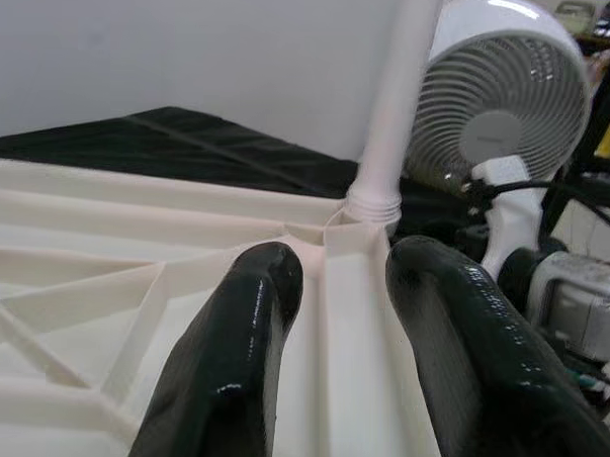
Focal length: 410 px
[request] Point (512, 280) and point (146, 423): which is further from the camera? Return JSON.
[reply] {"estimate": "point (512, 280)"}
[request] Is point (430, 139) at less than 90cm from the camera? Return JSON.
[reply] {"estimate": true}
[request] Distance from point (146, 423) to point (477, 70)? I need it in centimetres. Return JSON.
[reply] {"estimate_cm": 52.0}
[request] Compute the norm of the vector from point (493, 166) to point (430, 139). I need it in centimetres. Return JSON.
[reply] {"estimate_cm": 20.7}
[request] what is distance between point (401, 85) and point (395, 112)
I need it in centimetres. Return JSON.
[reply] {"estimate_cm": 2.1}
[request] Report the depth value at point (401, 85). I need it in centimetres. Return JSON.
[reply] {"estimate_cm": 32.4}
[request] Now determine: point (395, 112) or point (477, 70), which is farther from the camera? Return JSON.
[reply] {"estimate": "point (477, 70)"}
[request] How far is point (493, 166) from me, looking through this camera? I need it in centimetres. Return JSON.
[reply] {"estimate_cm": 33.0}
